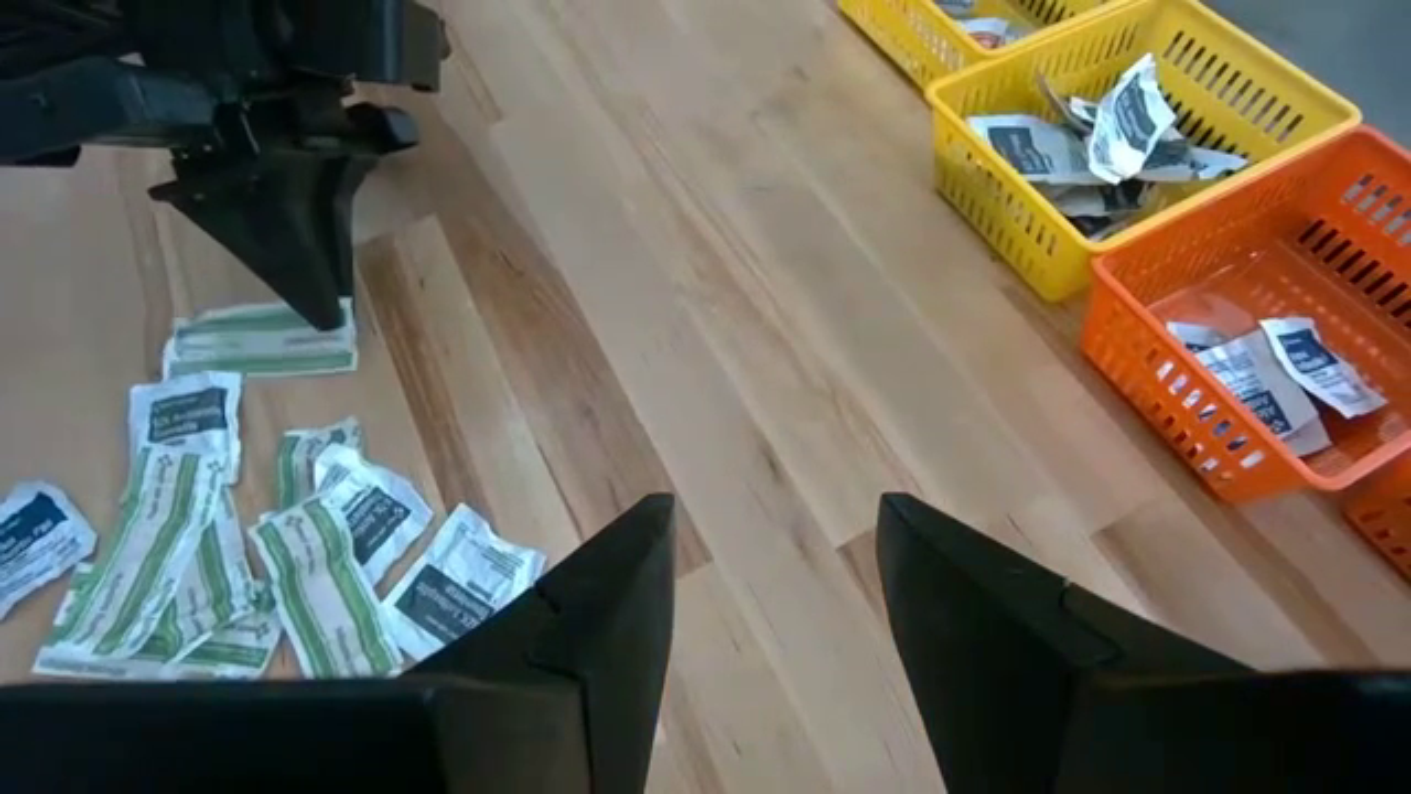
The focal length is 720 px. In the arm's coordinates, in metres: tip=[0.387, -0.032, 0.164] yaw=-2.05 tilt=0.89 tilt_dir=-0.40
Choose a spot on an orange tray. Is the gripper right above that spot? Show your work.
Orange tray: at (1193, 380)
Spot straight below the gripper: (786, 689)
Gap right in the image ≈ 0.150 m
Gap up in the image ≈ 0.096 m
Image right, in the arm's axes = (cos(yaw), sin(yaw)) = (cos(-2.05), sin(-2.05)) = (-0.461, -0.887)
Image up, in the arm's axes = (-sin(yaw), cos(yaw)) = (0.887, -0.461)
Move = gap right × image right + gap up × image up = 0.150 × (-0.461, -0.887) + 0.096 × (0.887, -0.461) = (0.016, -0.177) m
Target = tip + move = (0.387, -0.032) + (0.016, -0.177) = (0.403, -0.209) m
Distance to move = √(0.016² + (-0.177)²) = 0.178 m
Lined up (within 0.02 m)? 0.178 ≥ 0.02, so no
